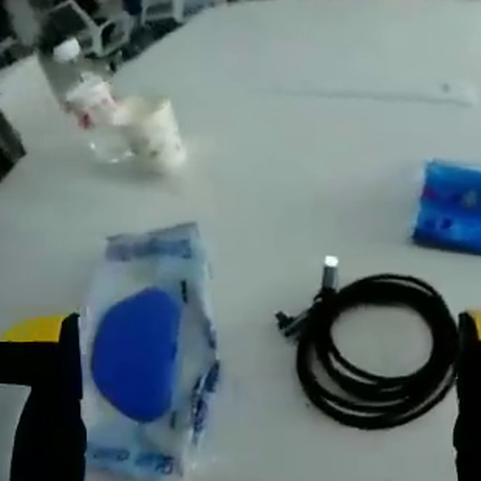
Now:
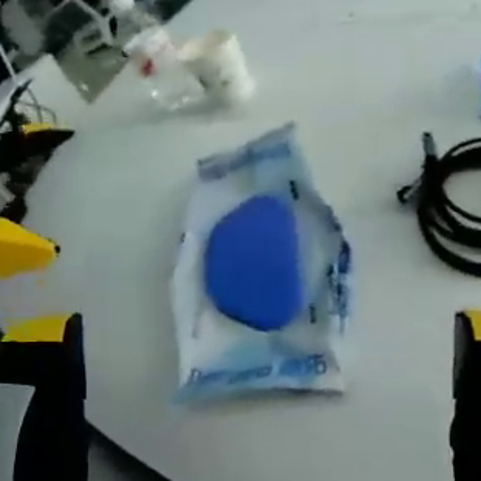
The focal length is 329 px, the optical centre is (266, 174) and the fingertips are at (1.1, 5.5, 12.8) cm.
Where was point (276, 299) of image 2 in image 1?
[146, 394]
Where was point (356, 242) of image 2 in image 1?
[231, 360]
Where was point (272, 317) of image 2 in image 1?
[141, 410]
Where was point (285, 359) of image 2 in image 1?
[141, 451]
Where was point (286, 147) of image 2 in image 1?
[187, 245]
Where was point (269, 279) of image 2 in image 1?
[145, 374]
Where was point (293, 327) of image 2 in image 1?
[155, 424]
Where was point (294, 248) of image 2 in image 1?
[172, 351]
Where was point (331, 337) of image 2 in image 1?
[183, 446]
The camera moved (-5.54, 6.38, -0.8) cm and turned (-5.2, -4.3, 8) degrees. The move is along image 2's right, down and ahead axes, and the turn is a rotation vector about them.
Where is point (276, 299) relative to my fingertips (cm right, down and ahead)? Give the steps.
Match in image 1: (146, 394)
Lens distortion: too large to triangulate
Depth by eye ≈ 20.2 cm
Right of the camera ≈ 0.6 cm
Down from the camera ≈ 8.0 cm
Offset = (right, down, depth) - fingertips = (0.6, 8.0, 20.2) - (1.1, 5.5, 12.8) = (-0.5, 2.5, 7.4) cm
Would the fingertips close on that exact spot? no
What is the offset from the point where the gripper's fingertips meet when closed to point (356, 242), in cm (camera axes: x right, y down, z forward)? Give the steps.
Match in image 1: (231, 360)
Lens distortion: too large to triangulate
Depth by eye ≈ 22.2 cm
Right of the camera ≈ 6.3 cm
Down from the camera ≈ 4.7 cm
Offset = (right, down, depth) - fingertips = (6.3, 4.7, 22.2) - (1.1, 5.5, 12.8) = (5.2, -0.8, 9.4) cm
Would the fingertips close on that exact spot? no
